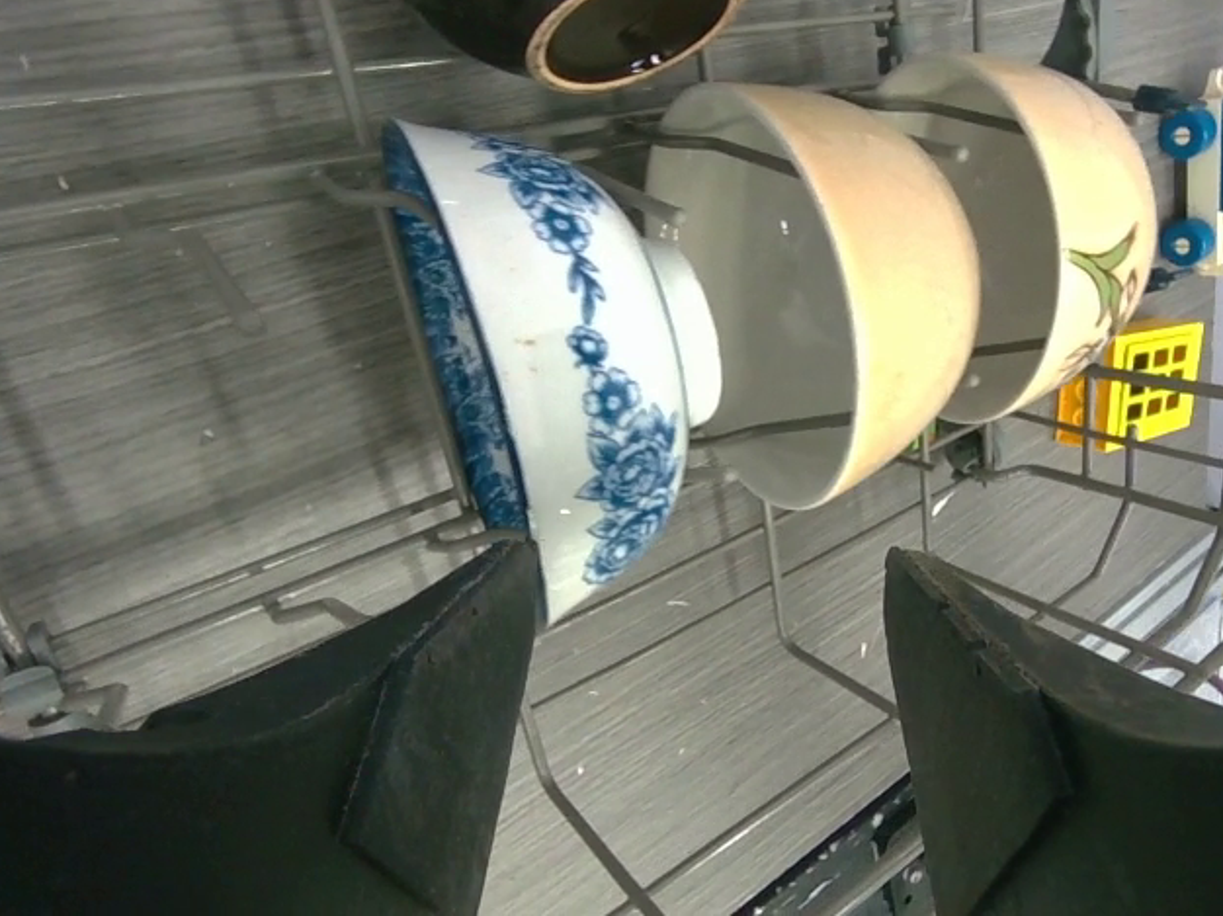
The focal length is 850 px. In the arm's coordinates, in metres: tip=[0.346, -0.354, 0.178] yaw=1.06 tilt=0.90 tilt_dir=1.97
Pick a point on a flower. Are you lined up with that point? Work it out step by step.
Flower: pixel (585, 340)
Going straight down, the gripper lands at: (623, 518)
Error right in the picture ~ -0.010 m
Error up in the picture ~ 0.037 m
Picture right, in the arm's axes = (cos(yaw), sin(yaw)) = (cos(1.06), sin(1.06)) = (0.489, 0.872)
Picture up, in the arm's axes = (-sin(yaw), cos(yaw)) = (-0.872, 0.489)
Move = error right * picture right + error up * picture up = -0.010 * (0.489, 0.872) + 0.037 * (-0.872, 0.489) = (-0.037, 0.009) m
New position = tip + move = (0.346, -0.354) + (-0.037, 0.009) = (0.309, -0.345) m
Length of the move = sqrt((-0.037)**2 + 0.009**2) = 0.038 m
Lined up (within 0.02 m)? 0.038 >= 0.02, so no
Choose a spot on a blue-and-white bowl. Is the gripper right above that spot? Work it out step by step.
Blue-and-white bowl: pixel (534, 282)
Going straight down, the gripper lands at: (623, 518)
Error right in the picture ~ -0.018 m
Error up in the picture ~ 0.047 m
Picture right, in the arm's axes = (cos(yaw), sin(yaw)) = (cos(1.06), sin(1.06)) = (0.489, 0.872)
Picture up, in the arm's axes = (-sin(yaw), cos(yaw)) = (-0.872, 0.489)
Move = error right * picture right + error up * picture up = -0.018 * (0.489, 0.872) + 0.047 * (-0.872, 0.489) = (-0.050, 0.007) m
New position = tip + move = (0.346, -0.354) + (-0.050, 0.007) = (0.296, -0.347) m
Length of the move = sqrt((-0.050)**2 + 0.007**2) = 0.050 m
Lined up (within 0.02 m)? 0.050 >= 0.02, so no
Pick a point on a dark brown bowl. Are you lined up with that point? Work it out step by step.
Dark brown bowl: pixel (585, 36)
Going straight down, the gripper lands at: (623, 518)
Error right in the picture ~ 0.012 m, ignoring height (the point only appears left of the landing spot because of the viewpoint)
Error up in the picture ~ 0.100 m
Picture right, in the arm's axes = (cos(yaw), sin(yaw)) = (cos(1.06), sin(1.06)) = (0.489, 0.872)
Picture up, in the arm's axes = (-sin(yaw), cos(yaw)) = (-0.872, 0.489)
Move = error right * picture right + error up * picture up = 0.012 * (0.489, 0.872) + 0.100 * (-0.872, 0.489) = (-0.081, 0.059) m
New position = tip + move = (0.346, -0.354) + (-0.081, 0.059) = (0.265, -0.295) m
Length of the move = sqrt((-0.081)**2 + 0.059**2) = 0.100 m
Lined up (within 0.02 m)? 0.100 >= 0.02, so no
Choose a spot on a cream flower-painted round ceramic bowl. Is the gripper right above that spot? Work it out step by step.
Cream flower-painted round ceramic bowl: pixel (856, 208)
Going straight down, the gripper lands at: (623, 518)
Error right in the picture ~ 0.053 m
Error up in the picture ~ 0.062 m
Picture right, in the arm's axes = (cos(yaw), sin(yaw)) = (cos(1.06), sin(1.06)) = (0.489, 0.872)
Picture up, in the arm's axes = (-sin(yaw), cos(yaw)) = (-0.872, 0.489)
Move = error right * picture right + error up * picture up = 0.053 * (0.489, 0.872) + 0.062 * (-0.872, 0.489) = (-0.028, 0.077) m
New position = tip + move = (0.346, -0.354) + (-0.028, 0.077) = (0.318, -0.277) m
Length of the move = sqrt((-0.028)**2 + 0.077**2) = 0.082 m
Lined up (within 0.02 m)? 0.082 >= 0.02, so no
